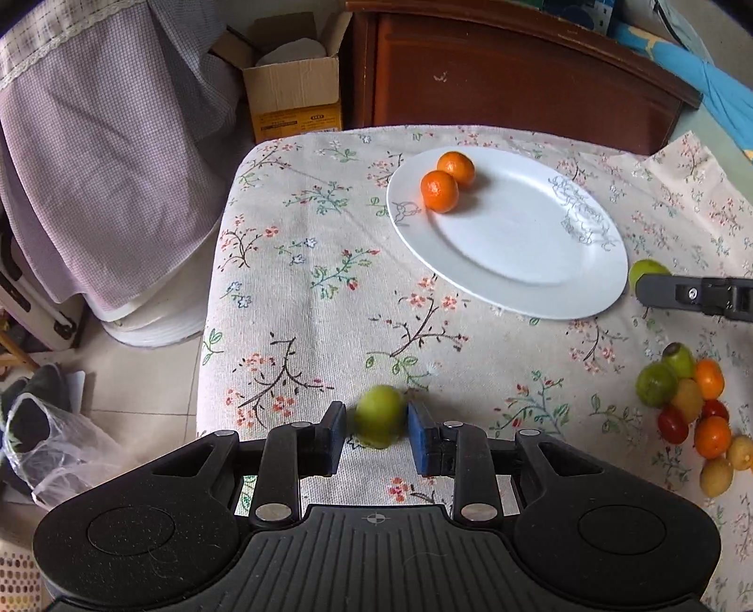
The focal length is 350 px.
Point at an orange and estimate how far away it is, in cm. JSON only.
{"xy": [437, 185], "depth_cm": 23.9}
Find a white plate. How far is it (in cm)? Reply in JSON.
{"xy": [526, 243], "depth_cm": 24.9}
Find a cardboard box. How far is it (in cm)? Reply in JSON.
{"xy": [294, 98], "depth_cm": 39.0}
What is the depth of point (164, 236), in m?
0.420
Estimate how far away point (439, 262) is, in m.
0.219
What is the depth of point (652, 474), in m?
0.152
